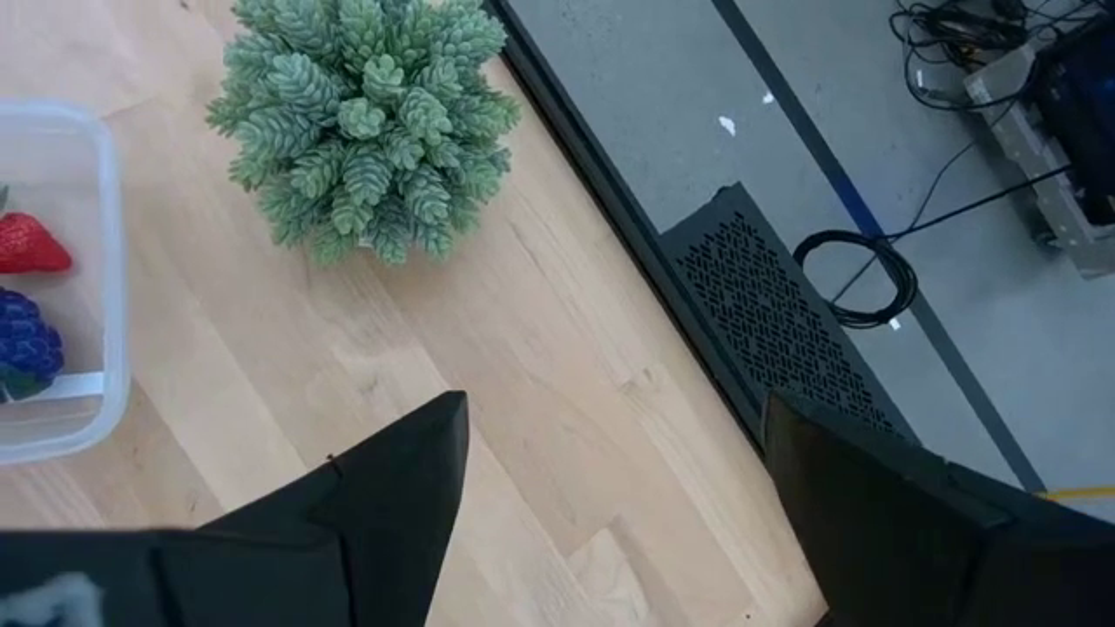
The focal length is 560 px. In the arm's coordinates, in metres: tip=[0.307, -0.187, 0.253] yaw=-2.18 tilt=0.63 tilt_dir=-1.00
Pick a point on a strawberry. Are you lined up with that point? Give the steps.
Strawberry: at (32, 253)
Spot straight below the gripper: (465, 433)
Offset right in the image ≈ -0.230 m
Offset up in the image ≈ 0.089 m
Image right, in the arm's axes = (cos(yaw), sin(yaw)) = (cos(-2.18), sin(-2.18)) = (-0.572, -0.820)
Image up, in the arm's axes = (-sin(yaw), cos(yaw)) = (0.820, -0.572)
Move = offset right · image right + offset up · image up = -0.230 · (-0.572, -0.820) + 0.089 · (0.820, -0.572) = (0.205, 0.138) m
Target = tip + move = (0.307, -0.187) + (0.205, 0.138) = (0.512, -0.049) m
Distance to move = √(0.205² + 0.138²) = 0.247 m
Lined up (within 0.02 m)? 0.247 ≥ 0.02, so no
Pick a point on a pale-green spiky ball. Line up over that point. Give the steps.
Pale-green spiky ball: at (361, 110)
Spot straight below the gripper: (465, 433)
Offset right in the image ≈ -0.065 m
Offset up in the image ≈ 0.133 m
Image right, in the arm's axes = (cos(yaw), sin(yaw)) = (cos(-2.18), sin(-2.18)) = (-0.572, -0.820)
Image up, in the arm's axes = (-sin(yaw), cos(yaw)) = (0.820, -0.572)
Move = offset right · image right + offset up · image up = -0.065 · (-0.572, -0.820) + 0.133 · (0.820, -0.572) = (0.146, -0.023) m
Target = tip + move = (0.307, -0.187) + (0.146, -0.023) = (0.453, -0.210) m
Distance to move = √(0.146² + (-0.023)²) = 0.148 m
Lined up before moving (within 0.02 m)? 0.148 ≥ 0.02, so no
